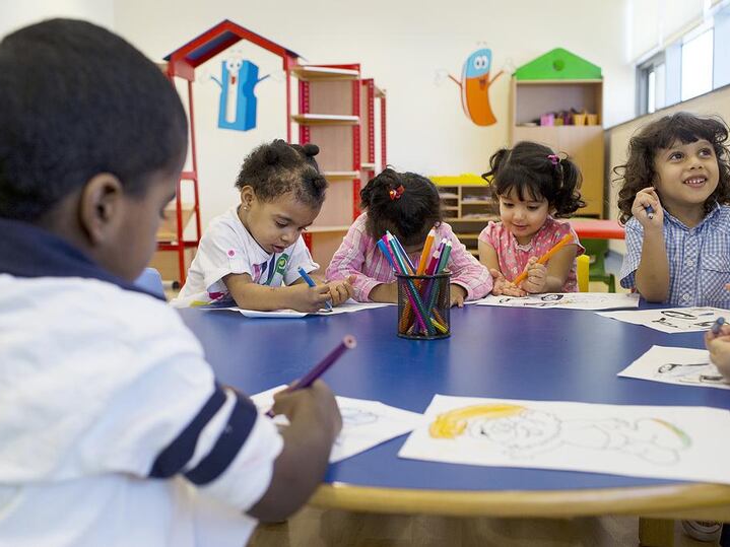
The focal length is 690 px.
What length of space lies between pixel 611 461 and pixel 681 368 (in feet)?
1.11

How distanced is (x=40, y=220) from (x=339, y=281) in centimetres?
97

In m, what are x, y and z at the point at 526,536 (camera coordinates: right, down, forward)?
(0.34, 0.56, 1.46)

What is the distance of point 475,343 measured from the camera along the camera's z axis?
1025mm

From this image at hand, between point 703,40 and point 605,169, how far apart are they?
4.69 ft

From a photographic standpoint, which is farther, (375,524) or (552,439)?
(375,524)

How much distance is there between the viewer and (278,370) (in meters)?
0.88

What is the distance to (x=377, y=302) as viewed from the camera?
149 centimetres

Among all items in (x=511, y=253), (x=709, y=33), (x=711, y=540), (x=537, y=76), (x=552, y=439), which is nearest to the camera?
(x=552, y=439)

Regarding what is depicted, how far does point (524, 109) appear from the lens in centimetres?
598

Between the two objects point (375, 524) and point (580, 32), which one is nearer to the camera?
point (375, 524)

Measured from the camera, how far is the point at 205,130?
6.36 m

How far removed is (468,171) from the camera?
6.22 metres

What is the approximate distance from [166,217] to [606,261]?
5467mm

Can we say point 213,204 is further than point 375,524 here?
Yes

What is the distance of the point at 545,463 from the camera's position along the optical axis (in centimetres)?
57

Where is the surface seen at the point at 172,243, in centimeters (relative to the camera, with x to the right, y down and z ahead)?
(-140, -22, 500)

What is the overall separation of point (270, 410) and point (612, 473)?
322 mm

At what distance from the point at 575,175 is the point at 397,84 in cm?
458

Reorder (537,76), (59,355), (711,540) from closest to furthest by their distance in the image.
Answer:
(59,355) < (711,540) < (537,76)

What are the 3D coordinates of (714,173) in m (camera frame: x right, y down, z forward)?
(0.78, -0.22, 1.55)

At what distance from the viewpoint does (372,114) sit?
4970 mm

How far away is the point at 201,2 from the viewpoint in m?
6.26
